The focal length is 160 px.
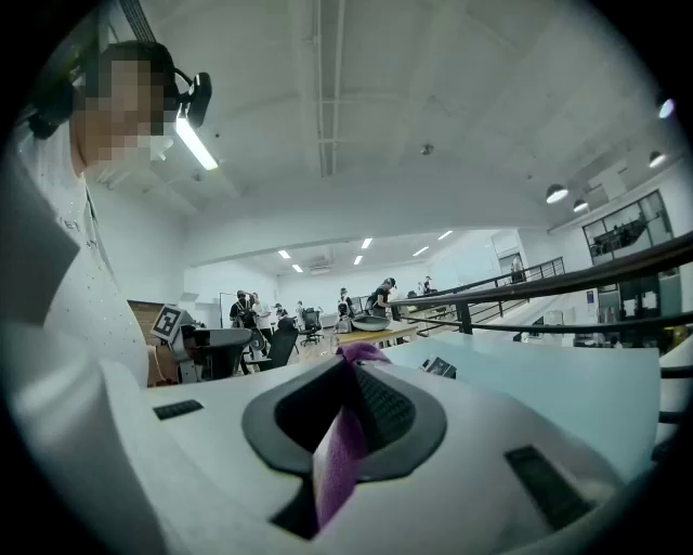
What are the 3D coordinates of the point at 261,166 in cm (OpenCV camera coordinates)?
(-146.2, -180.1, 227.9)

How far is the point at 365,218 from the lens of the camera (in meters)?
2.72

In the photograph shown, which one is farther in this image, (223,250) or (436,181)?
(436,181)

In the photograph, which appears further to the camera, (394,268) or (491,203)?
(394,268)

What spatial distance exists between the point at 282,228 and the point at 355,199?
4.492 ft

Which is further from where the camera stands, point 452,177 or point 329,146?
point 452,177

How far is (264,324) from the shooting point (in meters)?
3.17

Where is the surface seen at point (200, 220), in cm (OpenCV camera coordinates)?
(-288.3, -102.9, 247.1)

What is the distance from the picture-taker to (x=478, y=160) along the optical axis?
259.8 centimetres

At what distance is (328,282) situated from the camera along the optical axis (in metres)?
5.58

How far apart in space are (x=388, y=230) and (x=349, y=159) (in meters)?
1.50

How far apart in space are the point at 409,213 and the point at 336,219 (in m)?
1.35

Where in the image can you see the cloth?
(343, 446)

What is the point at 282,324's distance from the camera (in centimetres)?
179.5

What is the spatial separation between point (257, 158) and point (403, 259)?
206.45 inches

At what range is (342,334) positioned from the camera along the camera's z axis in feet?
6.04

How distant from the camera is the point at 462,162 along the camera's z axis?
270.6 centimetres

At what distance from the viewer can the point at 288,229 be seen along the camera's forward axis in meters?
2.58
